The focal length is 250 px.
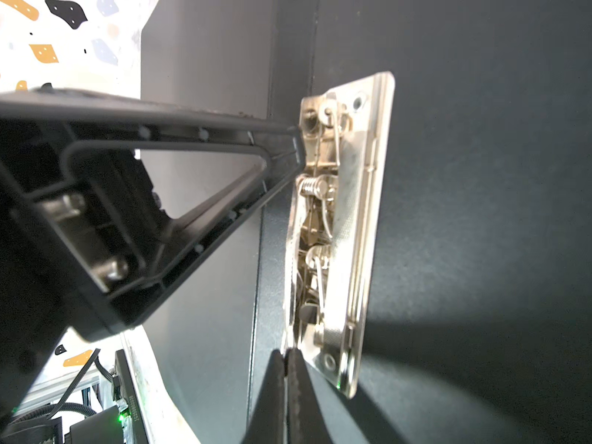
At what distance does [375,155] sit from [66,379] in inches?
31.70

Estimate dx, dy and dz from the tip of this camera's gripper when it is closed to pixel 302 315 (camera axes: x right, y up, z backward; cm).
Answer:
(0.7, 1.4, -0.6)

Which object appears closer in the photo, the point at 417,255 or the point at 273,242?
the point at 417,255

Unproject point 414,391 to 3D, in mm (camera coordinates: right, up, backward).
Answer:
(35, -47, -75)

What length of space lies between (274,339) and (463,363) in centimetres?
7.5

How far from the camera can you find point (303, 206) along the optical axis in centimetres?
9.8

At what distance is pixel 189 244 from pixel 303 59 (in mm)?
79

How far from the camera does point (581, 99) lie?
48 mm

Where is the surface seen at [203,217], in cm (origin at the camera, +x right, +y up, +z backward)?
(-3.3, 0.2, -8.9)

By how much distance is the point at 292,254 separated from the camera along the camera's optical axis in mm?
101

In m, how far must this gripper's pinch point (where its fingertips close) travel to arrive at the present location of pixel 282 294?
0.025

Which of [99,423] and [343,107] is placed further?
[99,423]

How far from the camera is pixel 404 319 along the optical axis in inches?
3.00

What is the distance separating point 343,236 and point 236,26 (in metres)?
0.118

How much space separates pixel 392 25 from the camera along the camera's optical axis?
72 mm

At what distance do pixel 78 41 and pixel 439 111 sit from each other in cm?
52.2

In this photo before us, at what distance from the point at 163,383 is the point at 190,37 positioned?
0.931 ft

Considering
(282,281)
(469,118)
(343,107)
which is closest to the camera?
(469,118)

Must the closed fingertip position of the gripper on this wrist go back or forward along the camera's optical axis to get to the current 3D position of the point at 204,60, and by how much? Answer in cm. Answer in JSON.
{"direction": "forward", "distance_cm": 6.2}

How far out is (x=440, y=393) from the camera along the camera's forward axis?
0.070 m

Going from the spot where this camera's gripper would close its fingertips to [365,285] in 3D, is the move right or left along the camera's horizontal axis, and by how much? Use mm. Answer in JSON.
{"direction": "right", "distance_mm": 28}

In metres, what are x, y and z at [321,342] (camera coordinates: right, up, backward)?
(0.010, -0.043, -0.095)

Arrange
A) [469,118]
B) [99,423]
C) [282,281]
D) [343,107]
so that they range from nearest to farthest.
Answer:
[469,118]
[343,107]
[282,281]
[99,423]

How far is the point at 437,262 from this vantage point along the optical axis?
6.9 cm

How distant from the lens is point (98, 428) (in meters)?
0.291

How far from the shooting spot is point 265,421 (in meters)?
0.062

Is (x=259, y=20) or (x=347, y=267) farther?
(x=259, y=20)
